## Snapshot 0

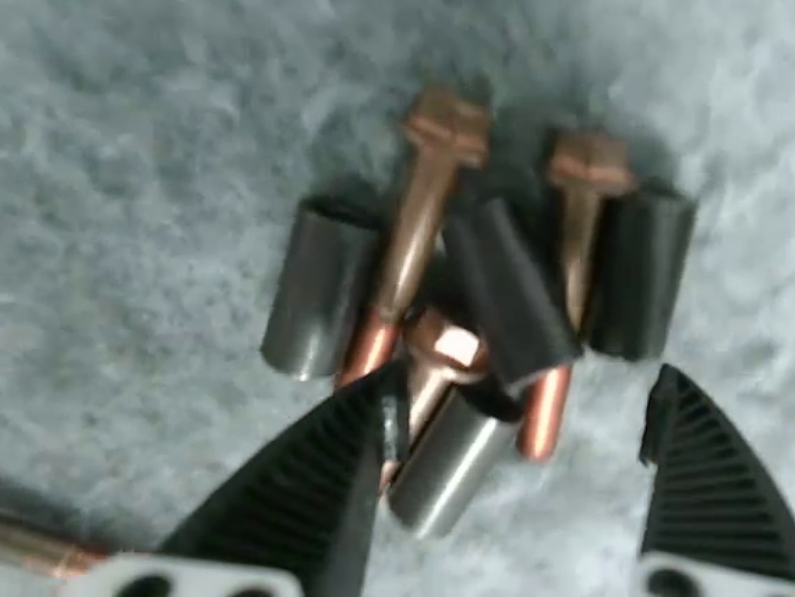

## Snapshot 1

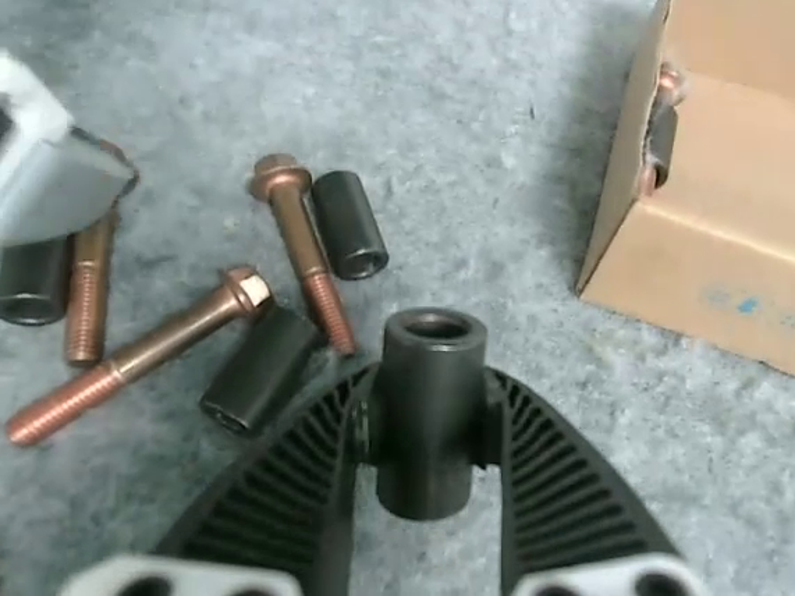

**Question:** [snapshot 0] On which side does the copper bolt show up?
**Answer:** Right.

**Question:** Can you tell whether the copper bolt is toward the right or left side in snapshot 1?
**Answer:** Left.

